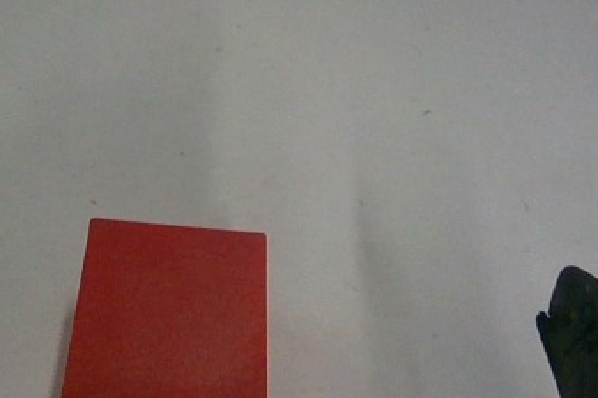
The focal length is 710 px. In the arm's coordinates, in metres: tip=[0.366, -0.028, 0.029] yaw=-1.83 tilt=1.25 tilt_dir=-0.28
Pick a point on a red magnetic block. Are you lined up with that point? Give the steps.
Red magnetic block: at (165, 368)
Spot straight below the gripper: (236, 356)
Error right in the image ≈ -0.012 m
Error up in the image ≈ -0.003 m
Image right, in the arm's axes = (cos(yaw), sin(yaw)) = (cos(-1.83), sin(-1.83)) = (-0.256, -0.967)
Image up, in the arm's axes = (-sin(yaw), cos(yaw)) = (0.967, -0.256)
Move = error right × image right + error up × image up = -0.012 × (-0.256, -0.967) + (-0.003) × (0.967, -0.256) = (0.000, 0.012) m
Target = tip + move = (0.366, -0.028) + (0.000, 0.012) = (0.366, -0.016) m
Distance to move = √(0.000² + 0.012²) = 0.012 m
Lined up (within 0.02 m)? 0.012 < 0.02, so yes
